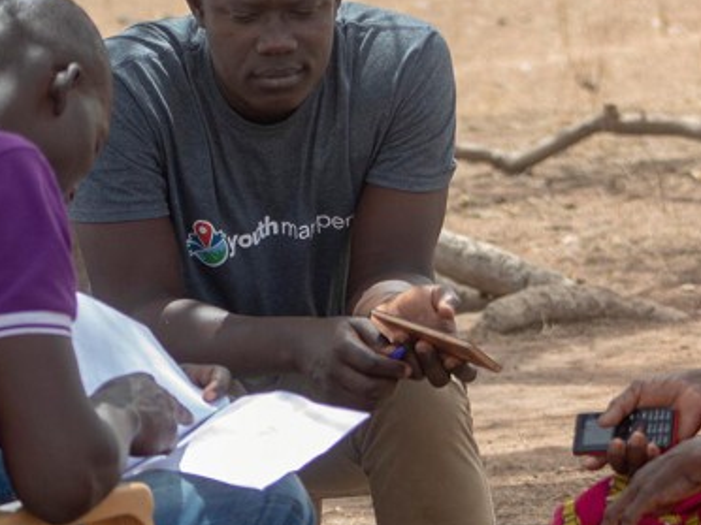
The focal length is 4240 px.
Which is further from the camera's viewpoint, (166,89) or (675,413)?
(166,89)

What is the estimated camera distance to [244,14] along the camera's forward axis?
7.21 meters

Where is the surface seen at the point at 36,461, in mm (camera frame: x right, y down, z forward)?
(-371, 236, 5024)

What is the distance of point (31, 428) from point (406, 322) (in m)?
1.72

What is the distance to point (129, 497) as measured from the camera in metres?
5.24

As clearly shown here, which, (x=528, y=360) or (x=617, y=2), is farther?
(x=617, y=2)

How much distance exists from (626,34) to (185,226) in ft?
54.6

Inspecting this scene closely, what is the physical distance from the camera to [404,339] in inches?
267

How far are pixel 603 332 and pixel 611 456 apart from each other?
25.0ft

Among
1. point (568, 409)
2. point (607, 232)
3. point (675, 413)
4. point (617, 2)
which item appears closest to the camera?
point (675, 413)

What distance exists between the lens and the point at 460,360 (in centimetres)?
676

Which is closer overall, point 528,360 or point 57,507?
point 57,507

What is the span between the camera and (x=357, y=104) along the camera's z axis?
25.0 ft

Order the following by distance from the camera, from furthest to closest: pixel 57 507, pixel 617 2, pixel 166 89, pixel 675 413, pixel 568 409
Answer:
pixel 617 2, pixel 568 409, pixel 166 89, pixel 675 413, pixel 57 507

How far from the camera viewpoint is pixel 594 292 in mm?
13994

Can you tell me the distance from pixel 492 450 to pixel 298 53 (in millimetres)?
4045

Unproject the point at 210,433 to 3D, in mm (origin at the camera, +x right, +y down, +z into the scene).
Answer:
(-197, 240, 5954)

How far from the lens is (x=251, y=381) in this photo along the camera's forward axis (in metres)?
7.44

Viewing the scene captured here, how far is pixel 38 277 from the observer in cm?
500

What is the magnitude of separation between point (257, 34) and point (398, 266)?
562 millimetres

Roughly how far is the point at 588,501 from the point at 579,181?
1218cm

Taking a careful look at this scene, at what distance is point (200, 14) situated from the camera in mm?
7427

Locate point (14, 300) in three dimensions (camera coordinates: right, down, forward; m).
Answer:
(-0.39, 0.04, 4.98)
